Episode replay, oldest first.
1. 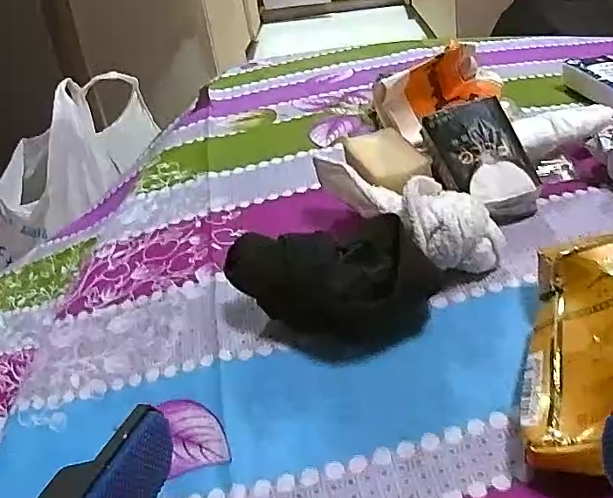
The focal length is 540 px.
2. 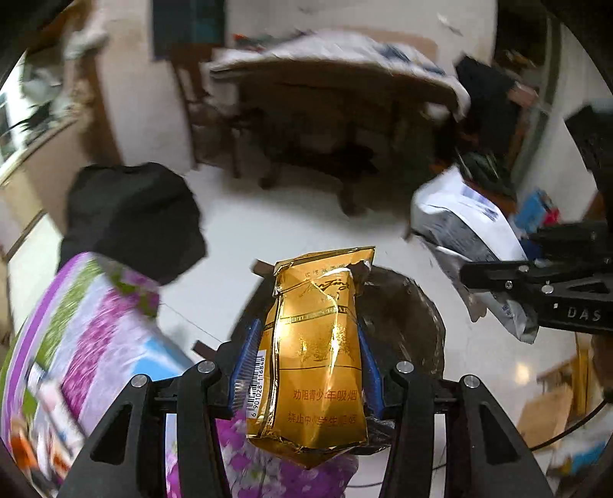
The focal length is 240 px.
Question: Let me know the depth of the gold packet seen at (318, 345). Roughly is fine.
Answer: Roughly 4in from the viewpoint.

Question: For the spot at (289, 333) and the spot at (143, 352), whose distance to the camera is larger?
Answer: The spot at (143, 352) is deeper.

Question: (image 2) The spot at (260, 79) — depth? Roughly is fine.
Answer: About 23in from the camera.

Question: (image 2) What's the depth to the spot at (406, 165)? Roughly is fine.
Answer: It's about 50in away.

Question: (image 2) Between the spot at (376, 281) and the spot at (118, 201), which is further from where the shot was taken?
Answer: The more distant is the spot at (118, 201).

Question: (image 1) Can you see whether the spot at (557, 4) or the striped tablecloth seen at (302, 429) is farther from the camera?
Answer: The farther one is the spot at (557, 4).

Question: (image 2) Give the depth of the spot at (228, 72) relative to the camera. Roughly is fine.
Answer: The depth is 23in.

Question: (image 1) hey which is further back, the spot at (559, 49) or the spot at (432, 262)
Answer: Farther: the spot at (559, 49)

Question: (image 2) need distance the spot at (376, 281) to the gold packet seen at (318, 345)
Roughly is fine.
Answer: That's roughly 9in.

